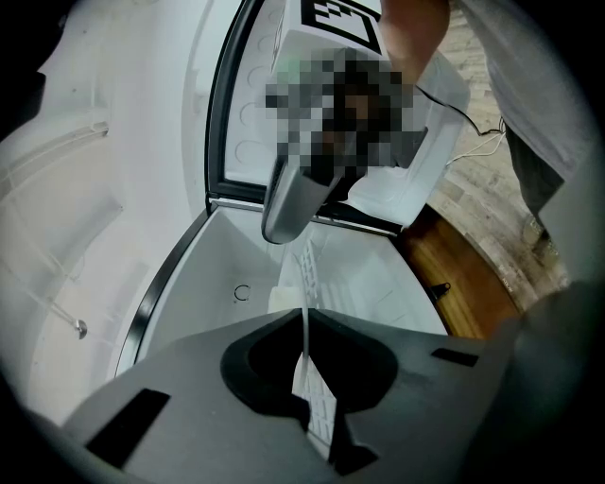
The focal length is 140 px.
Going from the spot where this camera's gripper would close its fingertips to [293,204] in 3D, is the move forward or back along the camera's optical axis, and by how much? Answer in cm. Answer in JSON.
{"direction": "back", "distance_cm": 2.3}

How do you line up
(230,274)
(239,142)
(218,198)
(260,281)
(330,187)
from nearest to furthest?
(330,187) → (239,142) → (218,198) → (230,274) → (260,281)

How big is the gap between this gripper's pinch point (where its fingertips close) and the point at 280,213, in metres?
0.078

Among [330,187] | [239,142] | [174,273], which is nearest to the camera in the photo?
[330,187]

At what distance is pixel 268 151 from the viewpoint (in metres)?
0.218

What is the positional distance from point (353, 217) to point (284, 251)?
0.617 ft

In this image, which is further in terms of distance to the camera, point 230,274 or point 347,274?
point 347,274

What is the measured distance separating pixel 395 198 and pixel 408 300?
24.0cm

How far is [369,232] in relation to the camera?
0.365 meters

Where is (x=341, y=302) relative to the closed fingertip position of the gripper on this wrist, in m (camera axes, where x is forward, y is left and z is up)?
(0.335, -0.120, -0.149)

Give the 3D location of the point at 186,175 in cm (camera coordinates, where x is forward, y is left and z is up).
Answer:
(191.4, 199.2, 113.0)

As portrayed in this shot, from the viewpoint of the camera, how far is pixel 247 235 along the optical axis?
1.020 feet

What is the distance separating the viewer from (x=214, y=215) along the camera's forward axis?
0.247 metres

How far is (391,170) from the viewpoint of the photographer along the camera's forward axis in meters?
0.269

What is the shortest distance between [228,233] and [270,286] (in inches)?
7.64

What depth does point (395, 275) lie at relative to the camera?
0.324 m

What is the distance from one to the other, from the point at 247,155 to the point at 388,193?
0.309 metres

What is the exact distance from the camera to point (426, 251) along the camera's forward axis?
30.7 cm

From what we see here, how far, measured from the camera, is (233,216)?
278 mm

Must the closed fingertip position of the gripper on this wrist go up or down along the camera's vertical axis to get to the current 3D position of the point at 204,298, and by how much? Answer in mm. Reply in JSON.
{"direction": "down", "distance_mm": 52}

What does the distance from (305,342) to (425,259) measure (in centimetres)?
38.2

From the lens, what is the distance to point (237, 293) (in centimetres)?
35.8

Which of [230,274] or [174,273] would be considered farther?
[230,274]

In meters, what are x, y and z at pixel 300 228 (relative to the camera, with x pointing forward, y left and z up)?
(0.102, 0.002, 0.009)

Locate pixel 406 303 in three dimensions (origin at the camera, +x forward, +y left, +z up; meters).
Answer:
(0.275, -0.239, -0.146)

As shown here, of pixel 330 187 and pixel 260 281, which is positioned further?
pixel 260 281

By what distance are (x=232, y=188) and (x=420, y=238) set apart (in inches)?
18.68
